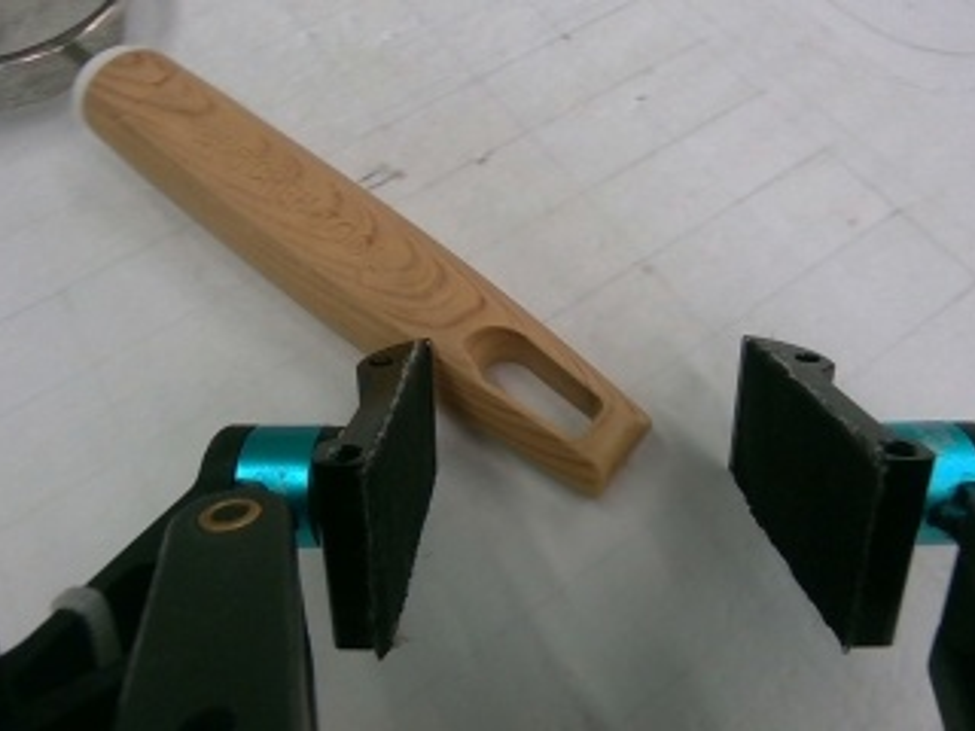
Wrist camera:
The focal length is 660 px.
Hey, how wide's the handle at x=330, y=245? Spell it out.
twenty-one millimetres
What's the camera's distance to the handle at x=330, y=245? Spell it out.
one hundred seven millimetres
